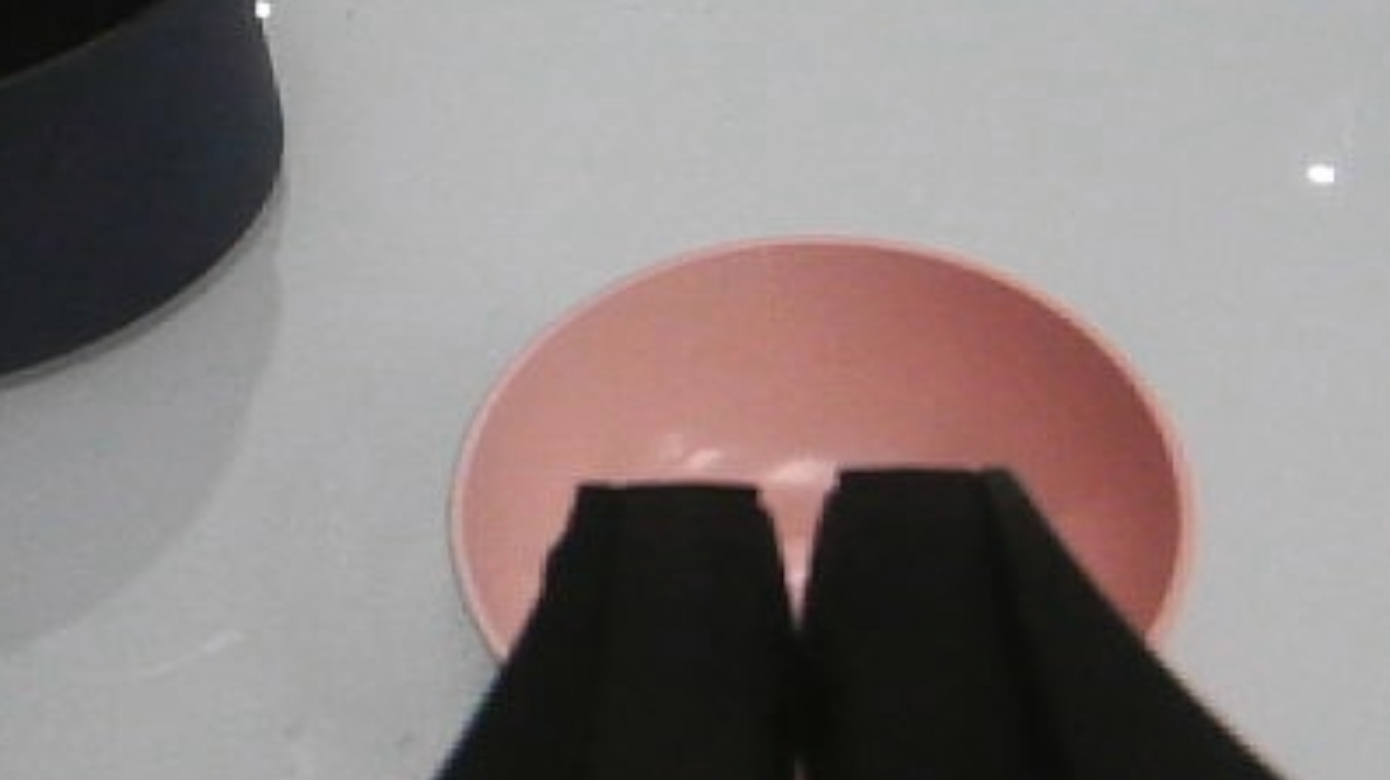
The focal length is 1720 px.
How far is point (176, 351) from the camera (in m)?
0.42
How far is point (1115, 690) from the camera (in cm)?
8.7
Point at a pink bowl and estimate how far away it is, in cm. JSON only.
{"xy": [772, 365], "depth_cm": 37.2}
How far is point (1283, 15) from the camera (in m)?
0.54
